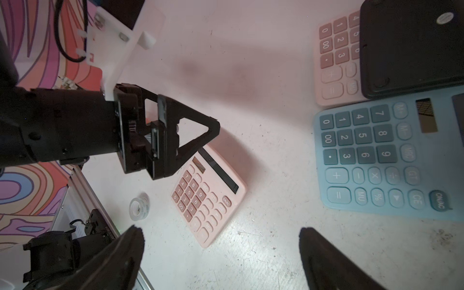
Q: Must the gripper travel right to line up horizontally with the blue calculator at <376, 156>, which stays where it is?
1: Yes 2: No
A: 1: Yes
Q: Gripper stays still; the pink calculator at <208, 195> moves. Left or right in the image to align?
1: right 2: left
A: 1: right
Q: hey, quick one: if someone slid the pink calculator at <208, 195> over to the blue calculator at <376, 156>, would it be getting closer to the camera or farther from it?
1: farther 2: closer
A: 2: closer
